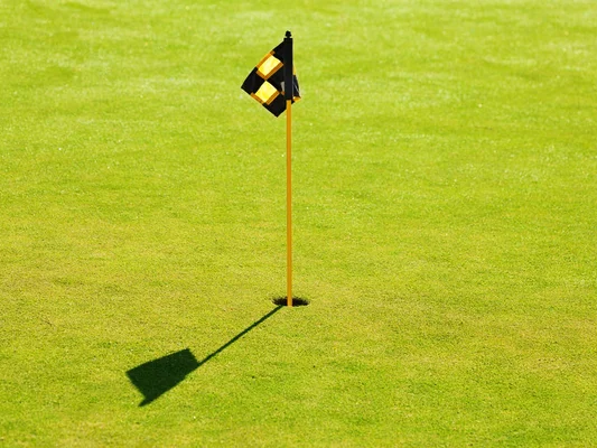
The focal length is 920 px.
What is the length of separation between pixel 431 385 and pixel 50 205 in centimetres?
686

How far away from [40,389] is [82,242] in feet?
12.3

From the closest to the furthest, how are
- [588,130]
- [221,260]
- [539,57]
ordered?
[221,260] < [588,130] < [539,57]

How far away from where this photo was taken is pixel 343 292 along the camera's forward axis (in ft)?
37.2

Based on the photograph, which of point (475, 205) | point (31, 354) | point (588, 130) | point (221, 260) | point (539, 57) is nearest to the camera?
point (31, 354)

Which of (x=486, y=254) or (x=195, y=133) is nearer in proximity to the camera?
(x=486, y=254)

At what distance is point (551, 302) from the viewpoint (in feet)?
37.1

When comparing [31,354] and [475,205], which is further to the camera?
[475,205]

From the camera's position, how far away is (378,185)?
14807 millimetres

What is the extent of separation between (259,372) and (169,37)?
44.3 ft

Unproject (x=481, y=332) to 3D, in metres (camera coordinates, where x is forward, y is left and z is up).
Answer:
(10.52, -2.08, -1.23)

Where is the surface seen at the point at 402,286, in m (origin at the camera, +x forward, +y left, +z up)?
(11.57, -1.31, -0.78)

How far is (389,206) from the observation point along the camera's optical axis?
14050 mm

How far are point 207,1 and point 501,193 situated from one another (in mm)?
11617

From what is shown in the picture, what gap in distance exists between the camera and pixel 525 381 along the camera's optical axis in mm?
9511

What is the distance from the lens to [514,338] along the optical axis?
10.4m

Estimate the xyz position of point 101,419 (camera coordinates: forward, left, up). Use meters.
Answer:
(8.56, 1.84, -1.82)

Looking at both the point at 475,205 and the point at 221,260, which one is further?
the point at 475,205

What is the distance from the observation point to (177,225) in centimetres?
1310

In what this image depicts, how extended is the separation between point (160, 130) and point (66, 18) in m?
7.02

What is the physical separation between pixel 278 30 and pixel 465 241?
10522mm

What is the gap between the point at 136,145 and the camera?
16.0m

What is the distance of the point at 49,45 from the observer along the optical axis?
20550 mm
